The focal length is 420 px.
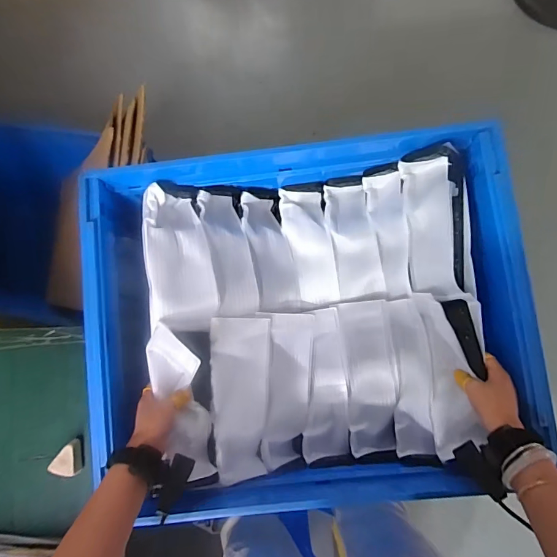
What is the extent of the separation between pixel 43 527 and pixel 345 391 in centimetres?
52.2

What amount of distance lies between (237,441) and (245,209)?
0.384 metres

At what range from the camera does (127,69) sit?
174.6 cm

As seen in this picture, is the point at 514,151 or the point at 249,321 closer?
the point at 249,321

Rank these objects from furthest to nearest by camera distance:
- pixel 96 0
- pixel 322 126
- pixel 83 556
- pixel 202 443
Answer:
pixel 322 126, pixel 96 0, pixel 202 443, pixel 83 556

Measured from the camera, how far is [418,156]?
624 mm

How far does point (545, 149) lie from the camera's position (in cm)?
188.1

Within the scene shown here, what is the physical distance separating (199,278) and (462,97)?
1672 millimetres

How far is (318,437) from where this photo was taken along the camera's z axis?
706 mm

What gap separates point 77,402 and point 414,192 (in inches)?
24.58

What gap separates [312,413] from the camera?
70.9 centimetres

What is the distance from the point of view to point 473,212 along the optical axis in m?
0.634

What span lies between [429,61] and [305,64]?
524mm

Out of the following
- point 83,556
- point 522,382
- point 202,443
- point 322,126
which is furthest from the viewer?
point 322,126

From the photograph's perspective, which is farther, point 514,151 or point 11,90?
point 514,151

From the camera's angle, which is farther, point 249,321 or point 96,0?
point 96,0

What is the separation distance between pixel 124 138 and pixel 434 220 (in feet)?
2.180

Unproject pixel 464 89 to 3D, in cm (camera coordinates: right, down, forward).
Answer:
(80.0, -81.3, 179.3)

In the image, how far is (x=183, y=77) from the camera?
1.797 m

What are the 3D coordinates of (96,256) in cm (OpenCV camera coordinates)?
(-26.6, -3.2, 61.1)

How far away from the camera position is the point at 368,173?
704 millimetres

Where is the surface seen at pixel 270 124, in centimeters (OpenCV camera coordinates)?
(-3.5, -70.2, 190.7)

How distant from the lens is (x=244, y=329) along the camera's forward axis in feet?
2.249
